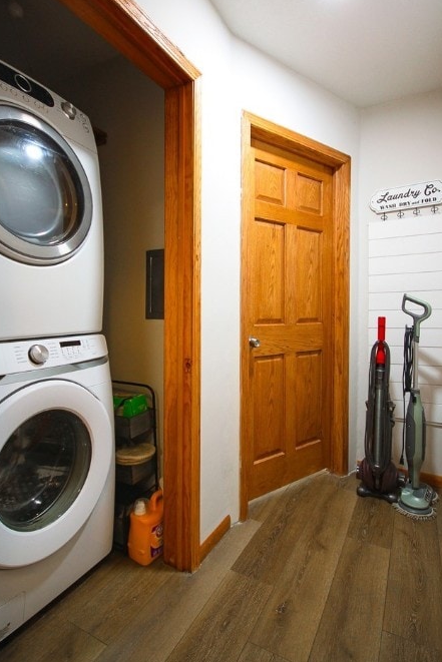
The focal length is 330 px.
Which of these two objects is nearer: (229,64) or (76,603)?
(76,603)

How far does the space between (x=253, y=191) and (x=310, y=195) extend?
0.54 metres

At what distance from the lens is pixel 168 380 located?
1446 mm

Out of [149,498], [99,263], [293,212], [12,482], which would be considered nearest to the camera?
[12,482]

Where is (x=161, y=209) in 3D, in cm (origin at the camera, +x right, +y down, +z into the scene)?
(-30, -61, 165)

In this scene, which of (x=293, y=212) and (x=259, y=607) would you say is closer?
(x=259, y=607)

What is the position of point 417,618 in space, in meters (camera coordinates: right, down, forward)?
(0.70, 1.02, 1.24)

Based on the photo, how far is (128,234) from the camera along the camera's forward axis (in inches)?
69.2

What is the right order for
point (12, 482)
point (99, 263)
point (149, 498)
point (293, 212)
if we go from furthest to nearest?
point (293, 212) → point (149, 498) → point (99, 263) → point (12, 482)

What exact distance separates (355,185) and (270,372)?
1438mm

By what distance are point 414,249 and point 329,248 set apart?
0.53m

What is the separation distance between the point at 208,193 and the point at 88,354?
0.85 m

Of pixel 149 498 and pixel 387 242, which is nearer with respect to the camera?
pixel 149 498

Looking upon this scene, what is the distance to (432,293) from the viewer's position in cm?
212

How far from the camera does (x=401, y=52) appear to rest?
174cm

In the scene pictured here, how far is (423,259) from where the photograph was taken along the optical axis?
6.98ft

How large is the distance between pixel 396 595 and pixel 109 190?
89.0 inches

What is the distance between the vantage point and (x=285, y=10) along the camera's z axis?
1462mm

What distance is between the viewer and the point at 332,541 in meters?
1.65

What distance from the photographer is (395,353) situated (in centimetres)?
224

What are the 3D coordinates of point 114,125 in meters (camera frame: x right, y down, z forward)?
(-0.58, -1.13, 1.77)

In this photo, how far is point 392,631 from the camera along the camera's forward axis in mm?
1191

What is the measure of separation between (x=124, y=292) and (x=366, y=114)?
2.06 metres
